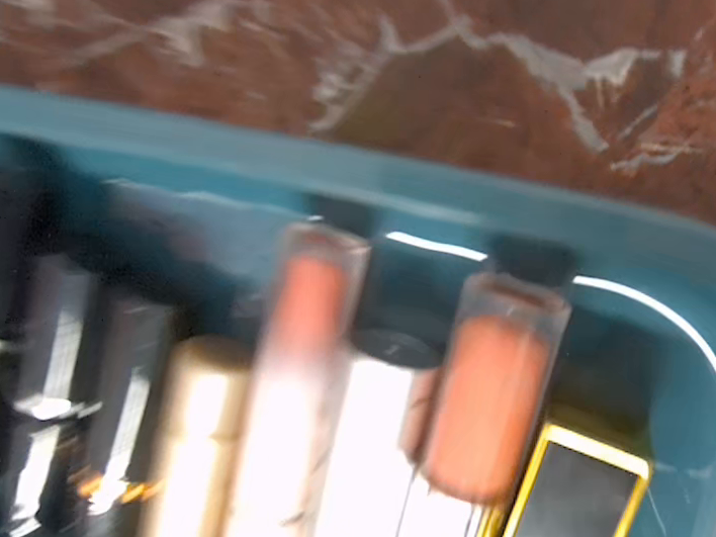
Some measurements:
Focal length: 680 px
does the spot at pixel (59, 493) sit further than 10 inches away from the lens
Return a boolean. False
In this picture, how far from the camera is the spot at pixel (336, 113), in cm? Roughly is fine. Approximately 16 centimetres.
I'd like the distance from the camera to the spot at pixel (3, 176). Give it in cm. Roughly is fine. Approximately 17 centimetres.
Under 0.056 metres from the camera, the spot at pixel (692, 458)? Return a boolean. False
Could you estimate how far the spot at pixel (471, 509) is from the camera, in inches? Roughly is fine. Approximately 6 inches.
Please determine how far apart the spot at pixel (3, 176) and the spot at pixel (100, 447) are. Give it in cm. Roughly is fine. Approximately 6 centimetres.
